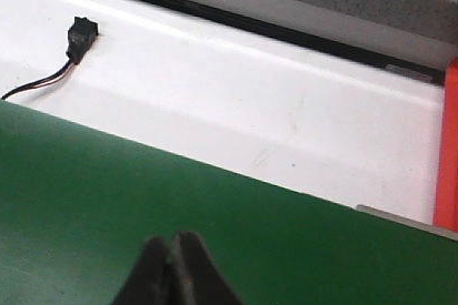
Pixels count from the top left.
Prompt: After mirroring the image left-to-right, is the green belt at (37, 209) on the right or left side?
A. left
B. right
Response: B. right

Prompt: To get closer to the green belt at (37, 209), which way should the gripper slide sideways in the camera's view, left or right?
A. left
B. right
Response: A. left

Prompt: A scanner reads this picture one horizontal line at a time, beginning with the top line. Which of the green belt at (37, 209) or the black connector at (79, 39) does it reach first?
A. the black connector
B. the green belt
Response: A. the black connector

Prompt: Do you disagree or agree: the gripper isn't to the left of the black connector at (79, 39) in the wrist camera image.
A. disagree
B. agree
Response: B. agree

